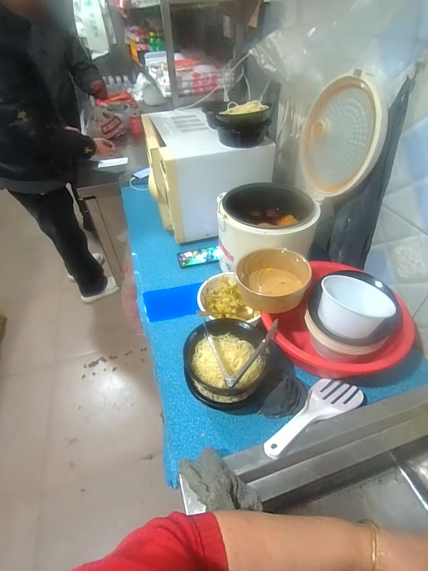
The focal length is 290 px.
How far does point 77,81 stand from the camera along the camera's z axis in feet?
6.07

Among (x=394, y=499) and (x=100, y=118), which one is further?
(x=100, y=118)

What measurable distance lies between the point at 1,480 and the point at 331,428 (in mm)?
1365

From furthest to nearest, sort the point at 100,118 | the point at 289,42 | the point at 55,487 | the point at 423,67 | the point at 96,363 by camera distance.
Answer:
the point at 100,118, the point at 96,363, the point at 55,487, the point at 289,42, the point at 423,67

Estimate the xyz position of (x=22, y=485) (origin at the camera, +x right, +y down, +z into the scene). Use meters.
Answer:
(-0.767, 0.801, 1.153)

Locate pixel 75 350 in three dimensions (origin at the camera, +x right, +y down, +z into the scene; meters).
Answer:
(-0.772, 0.362, 1.604)

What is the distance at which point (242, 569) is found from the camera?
26.2cm

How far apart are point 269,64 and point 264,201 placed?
411 mm

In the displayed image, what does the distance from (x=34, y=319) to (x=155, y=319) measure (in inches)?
56.86

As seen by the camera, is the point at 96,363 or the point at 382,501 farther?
the point at 96,363

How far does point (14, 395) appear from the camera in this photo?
144.0 centimetres

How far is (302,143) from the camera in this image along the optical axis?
2.676 ft

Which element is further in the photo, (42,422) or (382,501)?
(42,422)

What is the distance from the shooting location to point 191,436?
0.56 m

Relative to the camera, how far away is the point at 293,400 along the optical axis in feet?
1.82

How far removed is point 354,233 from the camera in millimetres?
738

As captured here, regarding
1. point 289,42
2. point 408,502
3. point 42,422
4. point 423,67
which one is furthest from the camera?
point 42,422

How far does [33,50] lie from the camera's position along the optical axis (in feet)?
4.95

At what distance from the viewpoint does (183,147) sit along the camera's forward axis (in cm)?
85.6

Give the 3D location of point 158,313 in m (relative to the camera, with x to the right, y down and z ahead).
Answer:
(-0.151, 0.077, 0.786)

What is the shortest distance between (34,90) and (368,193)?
3.939 feet

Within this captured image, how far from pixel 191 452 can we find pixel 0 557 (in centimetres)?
105.3

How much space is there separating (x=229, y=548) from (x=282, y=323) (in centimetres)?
50.4
